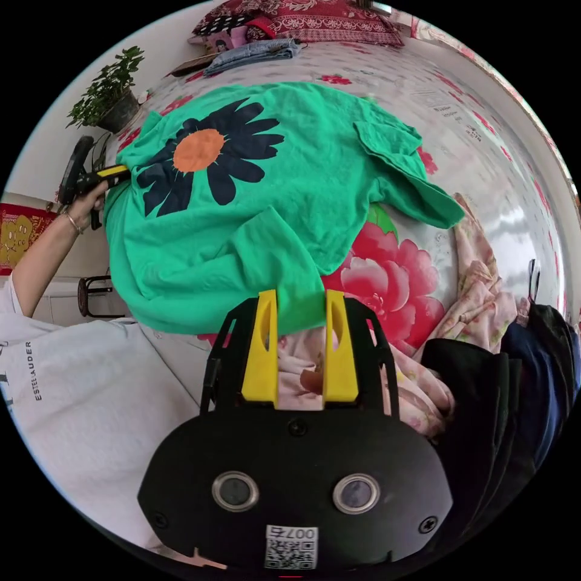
In this picture, how far from the camera is the point at [393, 283]? Reply in plain English.

22.1 centimetres or so.

How far away from the viewer does the point at [253, 354] sit? Reply in plain English.

Roughly 7.5 centimetres.

Is the point at [362, 184] at less than 10 centimetres from the camera? Answer yes or no.

No.

distance camera the point at [308, 175]
Reply in plain English.

That's 22.9 centimetres.

What's the distance to the point at [305, 212] from the camera position? Reply in plain English.

Maybe 22.1 centimetres.

At what distance from the camera does the point at [228, 203] appear? Reply in plain English.

Roughly 23.9 centimetres.

